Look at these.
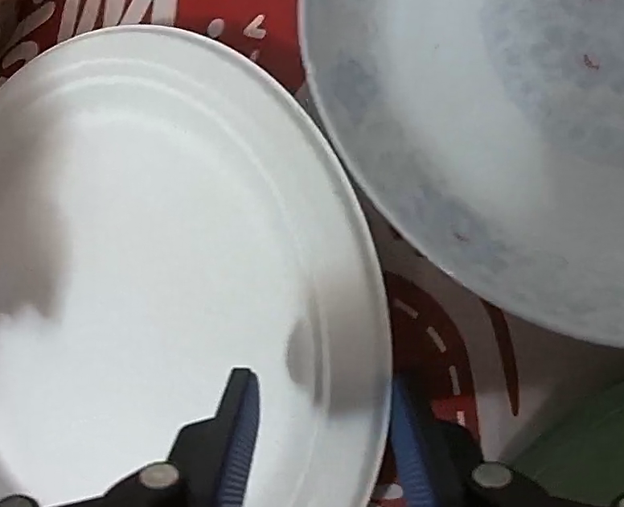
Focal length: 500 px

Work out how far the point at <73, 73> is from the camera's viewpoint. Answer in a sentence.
I'd estimate 15.0 cm.

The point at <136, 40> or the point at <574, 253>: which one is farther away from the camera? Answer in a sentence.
I'd go with the point at <136, 40>.

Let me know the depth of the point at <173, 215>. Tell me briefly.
About 14.5 cm from the camera.

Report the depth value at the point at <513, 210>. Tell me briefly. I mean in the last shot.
Close to 12.5 cm.

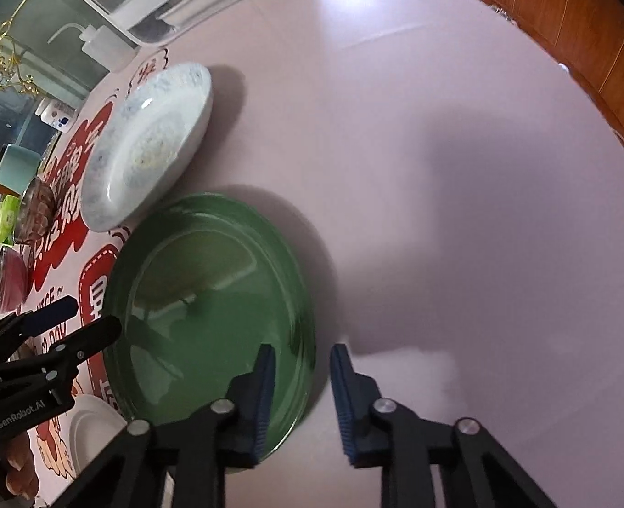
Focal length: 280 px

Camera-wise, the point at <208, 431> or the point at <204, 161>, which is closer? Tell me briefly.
The point at <208, 431>, it seems.

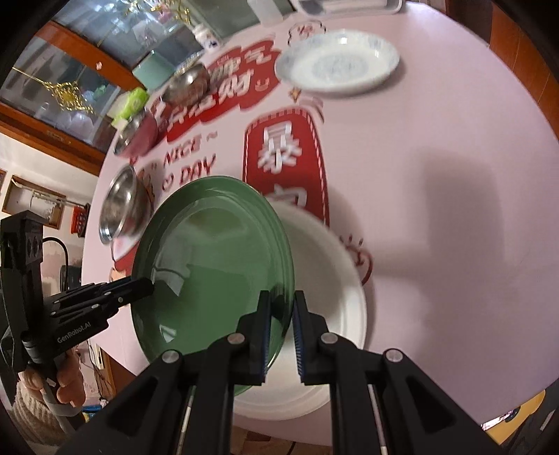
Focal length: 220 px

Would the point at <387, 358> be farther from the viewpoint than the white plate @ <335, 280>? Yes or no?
no

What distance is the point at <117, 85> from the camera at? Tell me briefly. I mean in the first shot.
14.7 cm from the camera.

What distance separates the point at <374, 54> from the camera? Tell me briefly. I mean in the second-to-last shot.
Close to 17.9 cm.

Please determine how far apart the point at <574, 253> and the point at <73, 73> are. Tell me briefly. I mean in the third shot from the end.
Straight line: 16.9 cm.

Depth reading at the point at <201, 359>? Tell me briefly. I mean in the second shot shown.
Maybe 15.4 cm.

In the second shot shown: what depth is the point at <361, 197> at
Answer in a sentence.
The camera is 15.5 cm from the point at <361, 197>.

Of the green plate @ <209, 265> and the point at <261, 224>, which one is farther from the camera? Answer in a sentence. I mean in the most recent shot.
The more distant is the green plate @ <209, 265>.

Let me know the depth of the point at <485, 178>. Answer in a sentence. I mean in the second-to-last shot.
It's about 13.5 cm away.

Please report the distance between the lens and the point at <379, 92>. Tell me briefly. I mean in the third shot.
About 19.8 cm from the camera.

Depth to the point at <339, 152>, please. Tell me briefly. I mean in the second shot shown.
Close to 16.6 cm.

